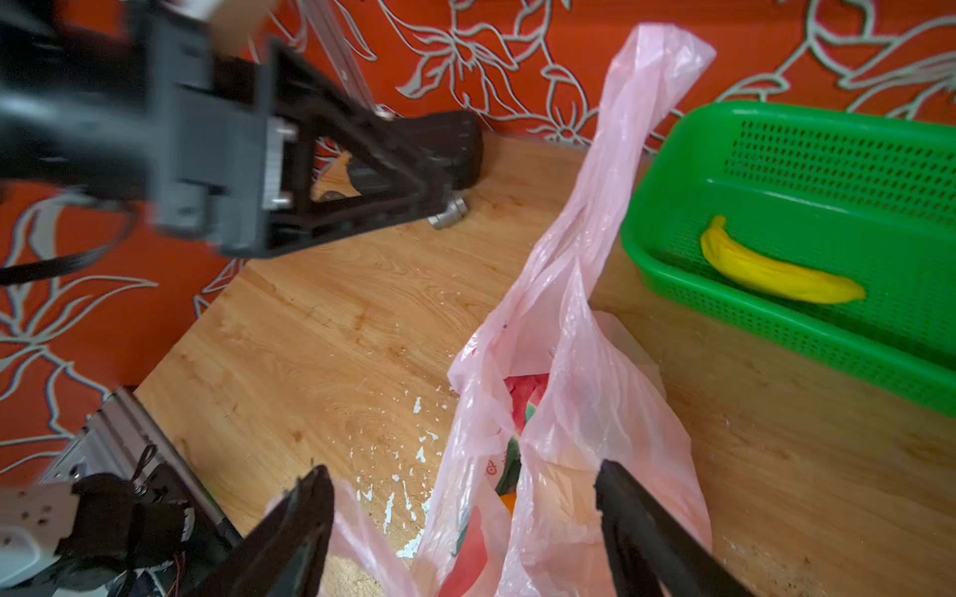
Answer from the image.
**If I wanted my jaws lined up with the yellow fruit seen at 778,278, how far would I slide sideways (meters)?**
right 0.338 m

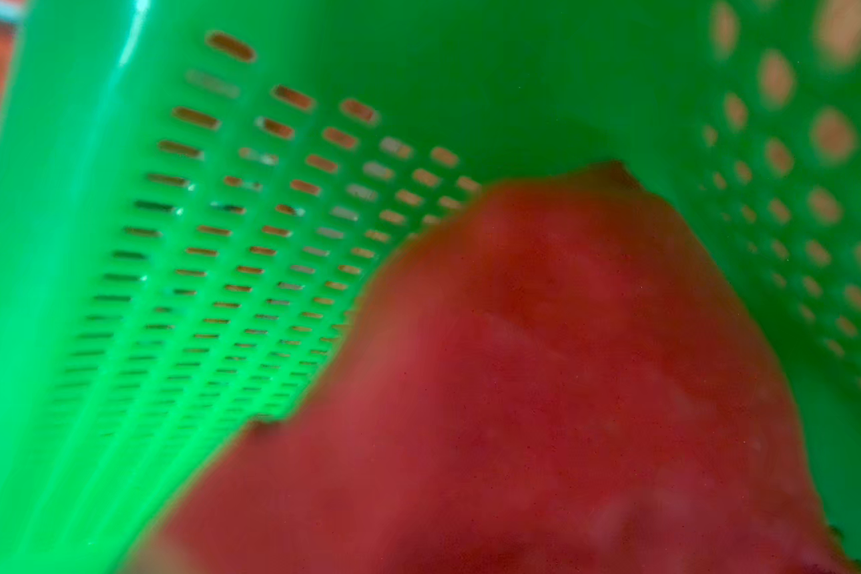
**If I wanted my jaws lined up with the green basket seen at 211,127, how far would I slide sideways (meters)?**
left 0.055 m

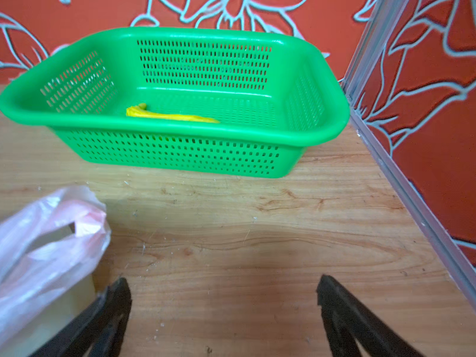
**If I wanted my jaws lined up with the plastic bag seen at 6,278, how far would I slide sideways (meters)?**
left 0.095 m

